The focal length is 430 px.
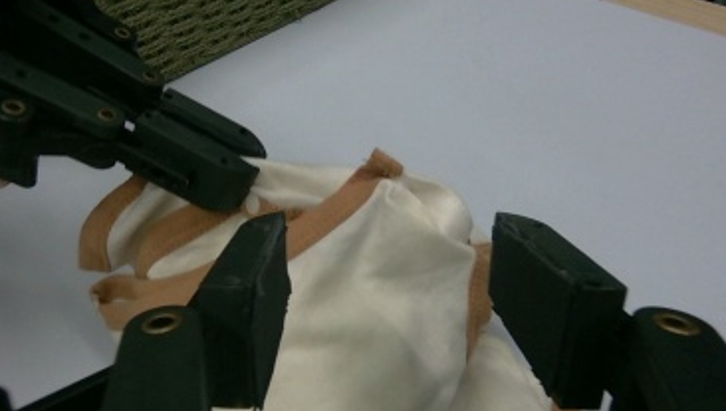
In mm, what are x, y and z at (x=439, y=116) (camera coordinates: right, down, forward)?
(51, -60, 292)

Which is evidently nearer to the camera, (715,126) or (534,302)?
(534,302)

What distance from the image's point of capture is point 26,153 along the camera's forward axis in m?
0.123

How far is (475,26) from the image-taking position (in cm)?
35.9

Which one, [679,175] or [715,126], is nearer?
[679,175]

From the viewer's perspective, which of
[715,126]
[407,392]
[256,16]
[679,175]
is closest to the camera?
[407,392]

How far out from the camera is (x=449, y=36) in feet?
1.151

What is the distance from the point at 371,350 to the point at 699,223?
0.683ft

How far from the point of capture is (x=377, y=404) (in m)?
0.120

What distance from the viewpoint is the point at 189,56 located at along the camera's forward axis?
0.327 meters

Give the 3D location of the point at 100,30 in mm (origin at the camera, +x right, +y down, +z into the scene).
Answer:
(-89, -59, 144)

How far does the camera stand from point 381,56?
33.8 cm

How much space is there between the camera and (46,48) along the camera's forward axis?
134 millimetres

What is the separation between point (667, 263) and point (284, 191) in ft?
0.642

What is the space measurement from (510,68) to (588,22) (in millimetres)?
93

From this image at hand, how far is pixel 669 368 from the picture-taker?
0.183 feet
